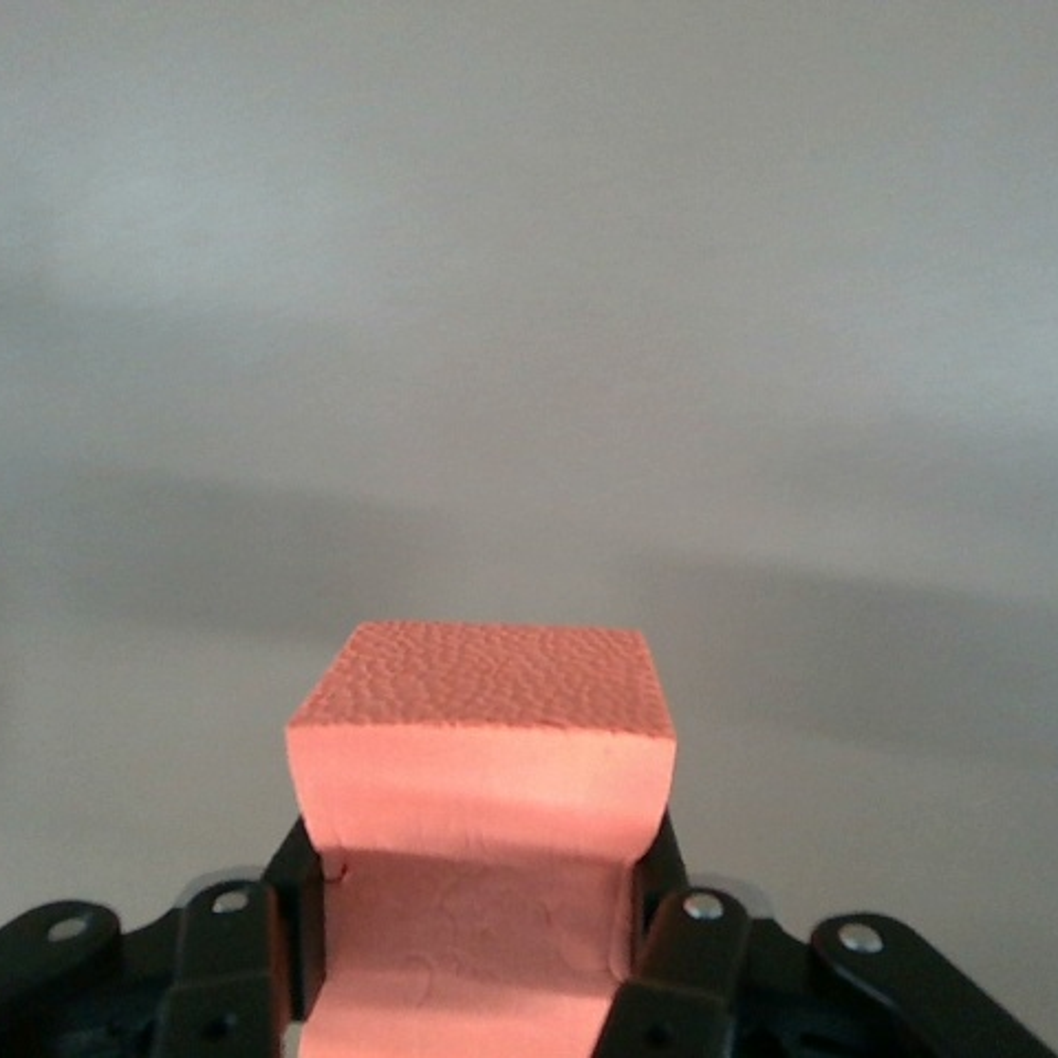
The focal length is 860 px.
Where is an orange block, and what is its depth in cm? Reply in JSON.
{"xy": [483, 765], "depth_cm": 12.9}
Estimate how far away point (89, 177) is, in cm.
34.6
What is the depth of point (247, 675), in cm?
39.1
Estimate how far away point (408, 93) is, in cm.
33.0
